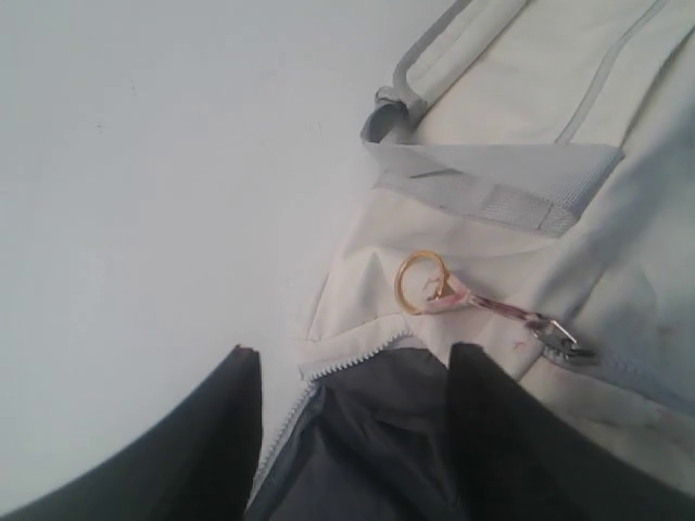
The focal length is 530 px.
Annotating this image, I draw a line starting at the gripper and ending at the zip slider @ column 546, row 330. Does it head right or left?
right
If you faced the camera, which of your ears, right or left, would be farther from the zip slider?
right
